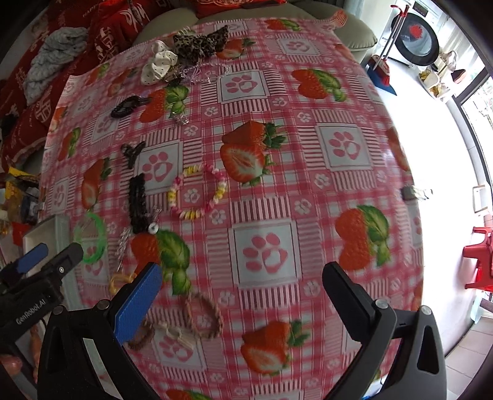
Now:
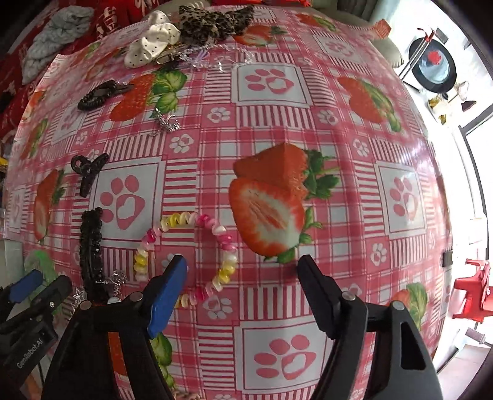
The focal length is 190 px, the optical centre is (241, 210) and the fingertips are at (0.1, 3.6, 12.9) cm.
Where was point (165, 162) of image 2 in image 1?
[182, 142]
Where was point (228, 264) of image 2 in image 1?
[221, 188]
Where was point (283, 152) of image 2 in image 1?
[250, 126]
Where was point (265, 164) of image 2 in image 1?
[239, 134]
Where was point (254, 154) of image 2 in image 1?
[233, 130]
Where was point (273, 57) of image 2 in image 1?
[244, 66]
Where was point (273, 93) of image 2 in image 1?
[243, 92]
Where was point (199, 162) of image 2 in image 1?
[202, 139]
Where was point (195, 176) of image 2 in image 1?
[201, 146]
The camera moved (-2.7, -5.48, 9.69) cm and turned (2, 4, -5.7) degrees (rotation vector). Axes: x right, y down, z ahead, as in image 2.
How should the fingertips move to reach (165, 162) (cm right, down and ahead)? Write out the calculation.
In image 1: (182, 142)
Lens distortion: too large to triangulate
Depth ≈ 13.7 cm
Right of the camera ≈ -5.9 cm
Down from the camera ≈ -3.7 cm
Offset = (right, down, depth) - fingertips = (-5.9, -3.7, 13.7) - (0.1, 3.6, 12.9) = (-6.0, -7.3, 0.8) cm
Would the fingertips close on that exact spot? no
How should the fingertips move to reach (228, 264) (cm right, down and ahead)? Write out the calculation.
In image 1: (221, 188)
Lens distortion: small
Without the rotation = (221, 188) rotated by (-2, -4, 5.7) degrees = (210, 192)
Shift in y = 192 - 264 = -72 px
Pixels from centre = 192 - 210 = -18 px
Depth = (focal length · move down - pixels from centre · move ahead) / shift = (190 · (-5.48) - (-18) · 9.69) / (-72) = (-1041.2 - (-174.42)) / (-72) = -866.78 / (-72) = 12.0 cm
Right of the camera ≈ -0.9 cm
Down from the camera ≈ 3.6 cm
Offset = (right, down, depth) - fingertips = (-0.9, 3.6, 12.0) - (0.1, 3.6, 12.9) = (-1.0, 0.0, -0.9) cm
Would the fingertips close on that exact spot? yes
